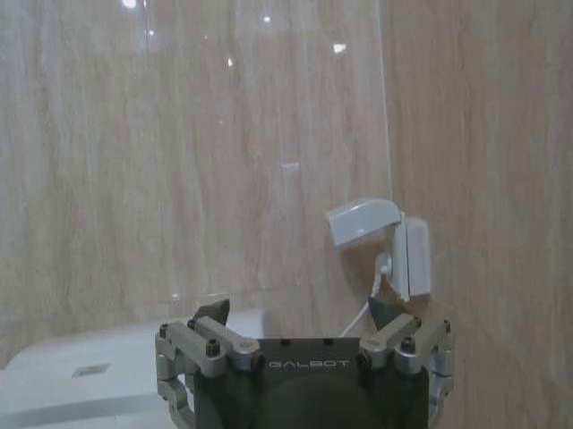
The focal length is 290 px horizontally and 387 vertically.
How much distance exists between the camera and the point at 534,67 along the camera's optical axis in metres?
0.25

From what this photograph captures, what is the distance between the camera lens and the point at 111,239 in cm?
62.2

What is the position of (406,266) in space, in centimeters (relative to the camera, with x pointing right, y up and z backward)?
(19.3, -5.8, -46.8)

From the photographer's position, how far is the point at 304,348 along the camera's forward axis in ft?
0.46

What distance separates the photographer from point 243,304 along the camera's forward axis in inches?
24.33

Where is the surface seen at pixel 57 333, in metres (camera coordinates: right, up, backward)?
(-0.497, -0.187, -0.622)

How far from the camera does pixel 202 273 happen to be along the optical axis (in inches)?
24.44

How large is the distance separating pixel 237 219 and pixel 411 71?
39.2cm

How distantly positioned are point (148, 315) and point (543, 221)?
0.66 meters

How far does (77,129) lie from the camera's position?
2.032 ft

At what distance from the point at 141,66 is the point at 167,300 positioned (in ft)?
1.25

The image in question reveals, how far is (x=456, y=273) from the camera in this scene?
1.322 feet

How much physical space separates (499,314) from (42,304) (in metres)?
0.83

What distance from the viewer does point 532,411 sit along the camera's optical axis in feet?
0.93

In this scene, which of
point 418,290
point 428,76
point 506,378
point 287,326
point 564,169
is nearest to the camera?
point 564,169

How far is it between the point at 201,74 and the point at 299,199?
11.38 inches

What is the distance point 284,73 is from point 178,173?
0.908 ft

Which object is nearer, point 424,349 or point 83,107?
point 424,349

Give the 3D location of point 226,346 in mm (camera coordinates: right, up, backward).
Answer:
(-29, -45, -136)

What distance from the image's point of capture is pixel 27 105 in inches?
24.46

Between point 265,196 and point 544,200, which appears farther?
point 265,196

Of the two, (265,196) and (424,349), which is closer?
(424,349)

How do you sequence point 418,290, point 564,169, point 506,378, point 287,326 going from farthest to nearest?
point 287,326, point 418,290, point 506,378, point 564,169
